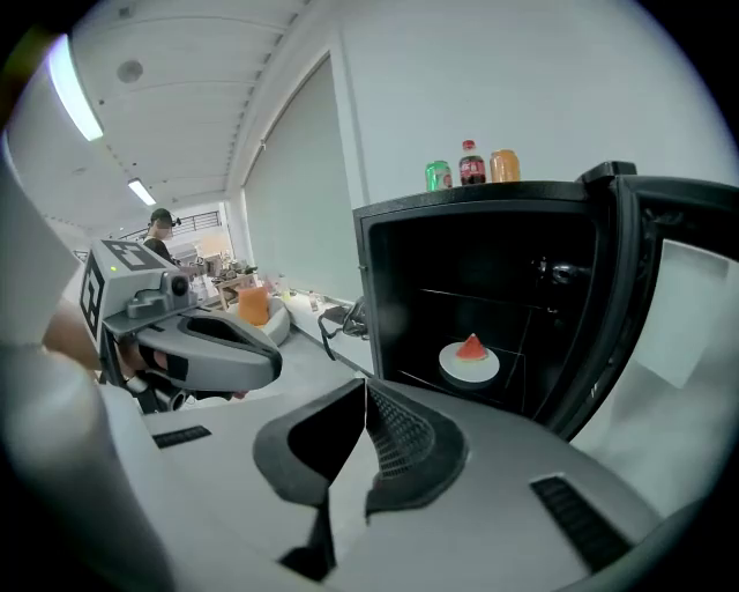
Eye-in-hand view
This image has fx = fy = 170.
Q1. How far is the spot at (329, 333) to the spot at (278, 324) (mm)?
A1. 832

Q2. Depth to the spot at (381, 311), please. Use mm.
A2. 379

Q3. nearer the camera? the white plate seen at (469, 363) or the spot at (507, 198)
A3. spot at (507, 198)

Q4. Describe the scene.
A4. A gripper is in front of an open black cabinet or small fridge, which holds a plate with a red wedge that looks like watermelon. Two cans and a bottle stand on top of it. To the left, another gripper with printed markers is visible, and a person in a cap is in the background of a bright room.

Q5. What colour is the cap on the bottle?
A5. Red.

